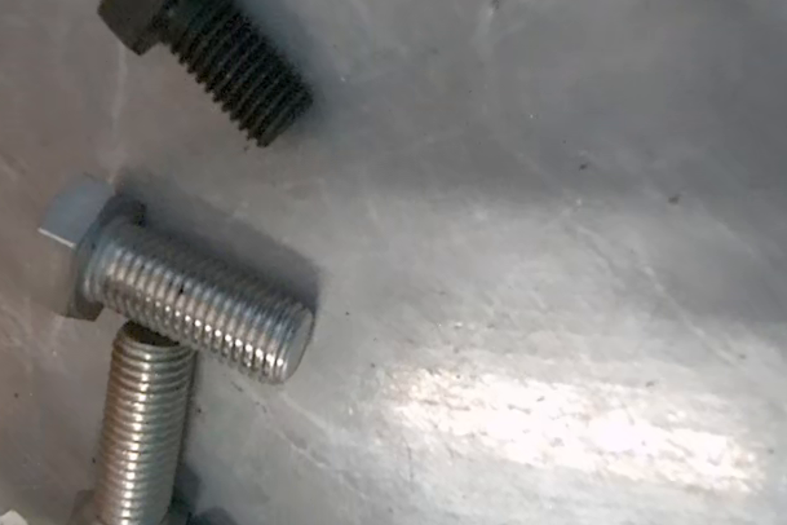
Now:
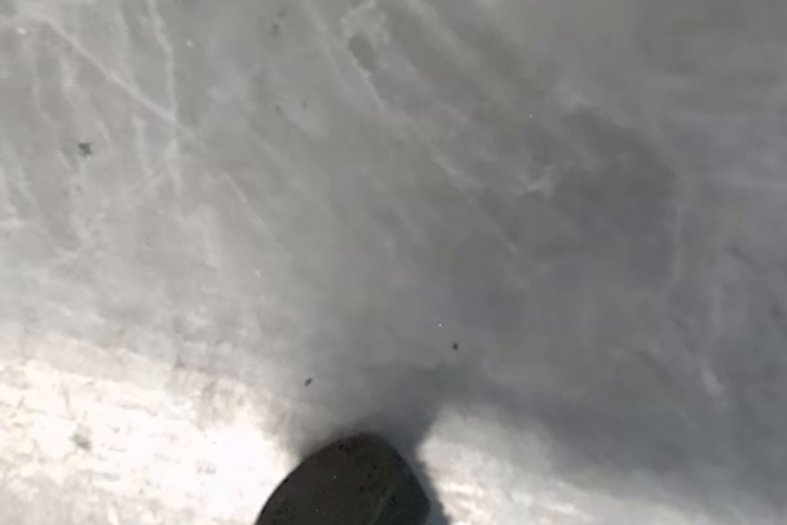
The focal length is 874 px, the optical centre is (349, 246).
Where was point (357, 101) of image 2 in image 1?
out of view
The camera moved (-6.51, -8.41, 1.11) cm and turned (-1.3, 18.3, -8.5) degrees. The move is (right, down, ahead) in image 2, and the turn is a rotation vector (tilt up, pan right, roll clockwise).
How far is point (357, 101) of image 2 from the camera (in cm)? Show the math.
Same point in image 1: out of view, so can't triangulate
Depth ≈ 11.1 cm
